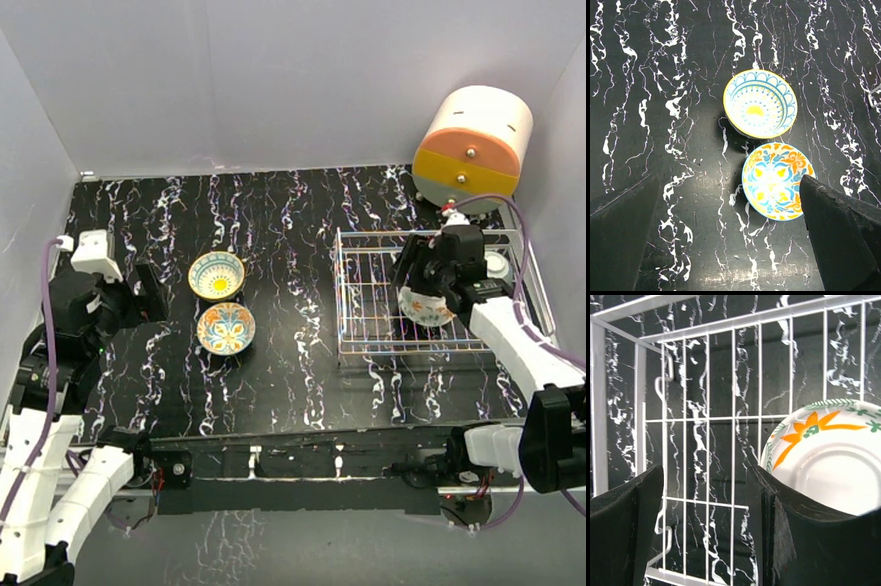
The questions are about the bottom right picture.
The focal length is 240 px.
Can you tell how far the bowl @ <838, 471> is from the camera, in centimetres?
~22.2 cm.
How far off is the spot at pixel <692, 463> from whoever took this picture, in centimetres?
~29.3 cm.
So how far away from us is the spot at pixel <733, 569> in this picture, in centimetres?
~27.9 cm.
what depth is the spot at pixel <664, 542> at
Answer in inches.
~12.1 in.
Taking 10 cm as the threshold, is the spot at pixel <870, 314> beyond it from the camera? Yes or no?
Yes.
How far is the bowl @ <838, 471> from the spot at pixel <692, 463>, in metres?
~0.163 m.
